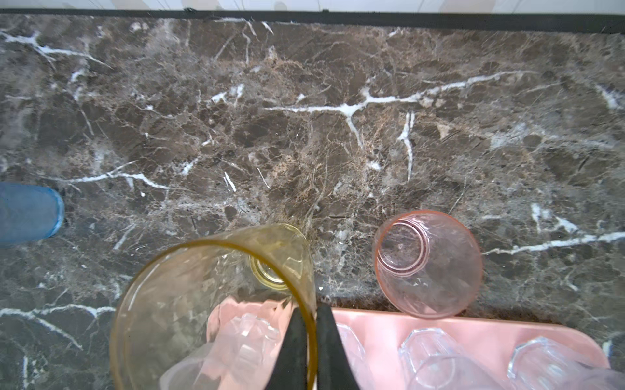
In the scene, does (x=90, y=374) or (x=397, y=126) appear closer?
(x=397, y=126)

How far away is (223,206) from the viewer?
26.5cm

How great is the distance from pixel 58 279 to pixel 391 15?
1.745ft

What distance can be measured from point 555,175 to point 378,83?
197mm

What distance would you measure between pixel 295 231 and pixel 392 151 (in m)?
0.14

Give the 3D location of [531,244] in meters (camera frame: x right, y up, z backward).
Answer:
(0.218, -0.048, -0.219)

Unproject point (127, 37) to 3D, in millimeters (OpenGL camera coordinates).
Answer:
(-252, 198, -297)

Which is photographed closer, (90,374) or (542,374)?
(542,374)

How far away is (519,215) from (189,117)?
0.39 metres

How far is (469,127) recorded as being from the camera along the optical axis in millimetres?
233

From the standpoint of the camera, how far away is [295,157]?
25.6 cm

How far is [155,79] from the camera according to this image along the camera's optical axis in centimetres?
28.8

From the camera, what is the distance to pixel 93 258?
28.6 cm

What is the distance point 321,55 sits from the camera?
0.26 meters

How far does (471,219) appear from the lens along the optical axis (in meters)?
0.23

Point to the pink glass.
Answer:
(430,267)

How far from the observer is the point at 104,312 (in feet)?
0.92

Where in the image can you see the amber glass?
(209, 303)
